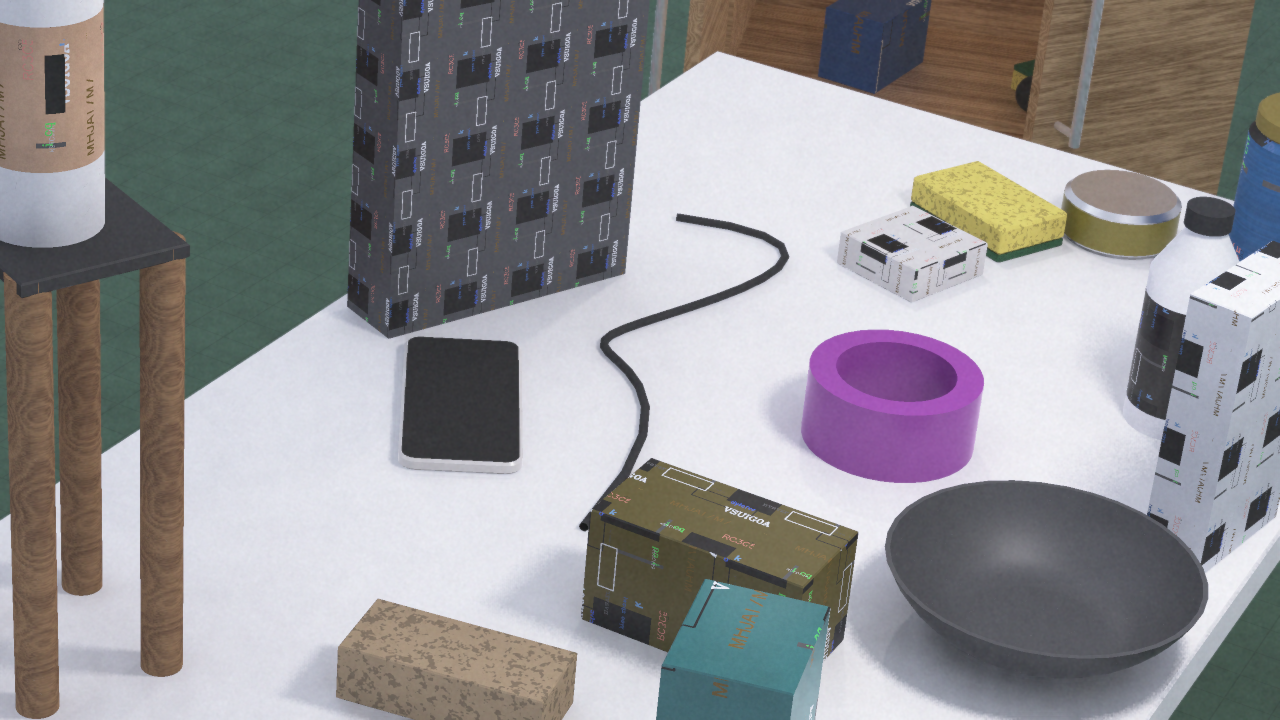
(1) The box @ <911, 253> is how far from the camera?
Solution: Roughly 1.99 meters from the viewpoint.
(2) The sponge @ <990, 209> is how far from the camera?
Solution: Roughly 2.06 meters from the viewpoint.
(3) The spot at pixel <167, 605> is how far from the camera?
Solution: Roughly 1.51 meters from the viewpoint.
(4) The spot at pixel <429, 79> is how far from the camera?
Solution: Roughly 1.80 meters from the viewpoint.
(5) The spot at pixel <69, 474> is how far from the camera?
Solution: Roughly 1.55 meters from the viewpoint.
